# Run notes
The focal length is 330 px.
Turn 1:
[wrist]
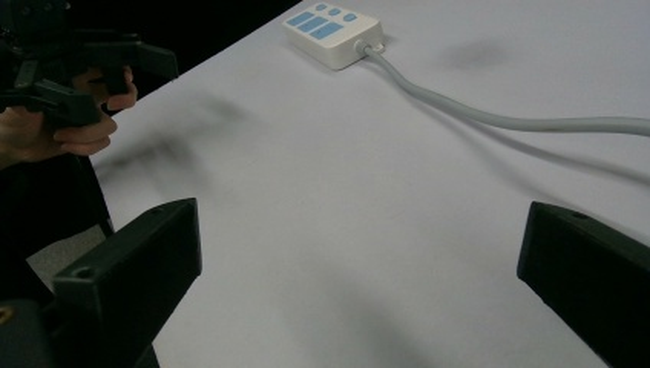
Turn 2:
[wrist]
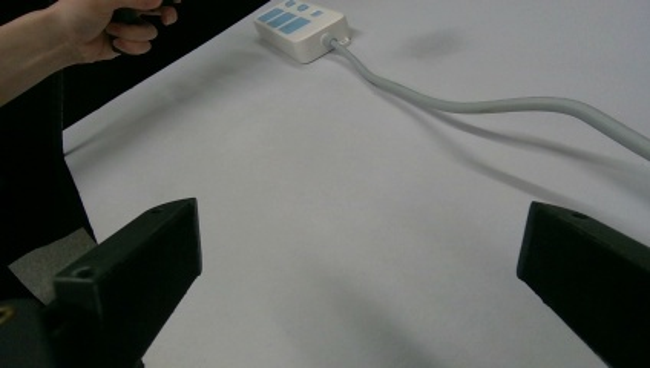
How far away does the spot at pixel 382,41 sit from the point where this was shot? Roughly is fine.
0.36 meters
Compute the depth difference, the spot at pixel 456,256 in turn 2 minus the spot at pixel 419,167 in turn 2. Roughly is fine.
-0.05 meters
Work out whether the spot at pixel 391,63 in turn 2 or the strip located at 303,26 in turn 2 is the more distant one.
the strip located at 303,26 in turn 2
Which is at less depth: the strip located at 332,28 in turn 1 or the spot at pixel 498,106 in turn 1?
the spot at pixel 498,106 in turn 1
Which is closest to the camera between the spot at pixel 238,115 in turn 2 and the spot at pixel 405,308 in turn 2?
the spot at pixel 405,308 in turn 2
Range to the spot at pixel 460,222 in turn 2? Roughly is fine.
0.18 meters
